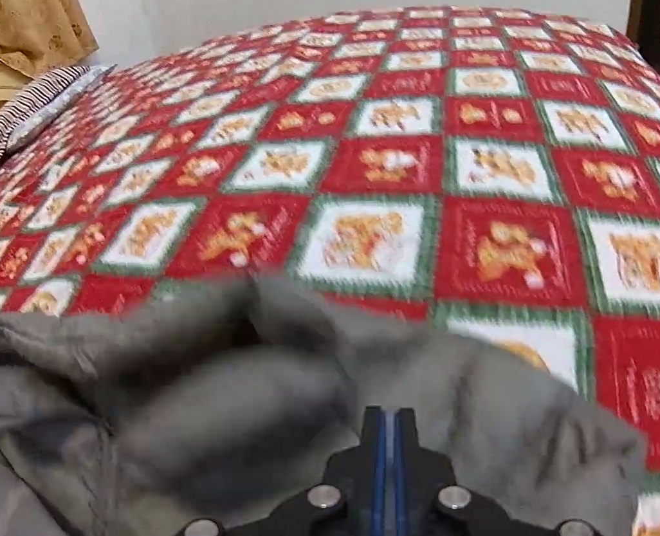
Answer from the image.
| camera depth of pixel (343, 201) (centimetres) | 29.8 |
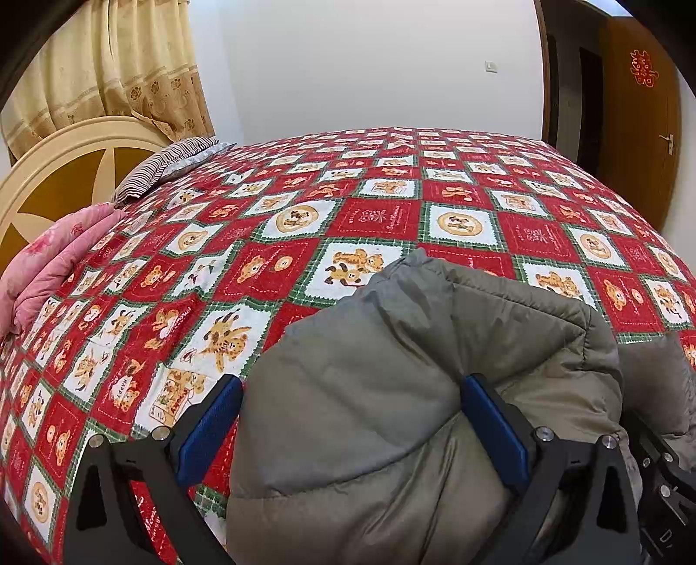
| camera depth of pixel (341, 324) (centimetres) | 11.7 |
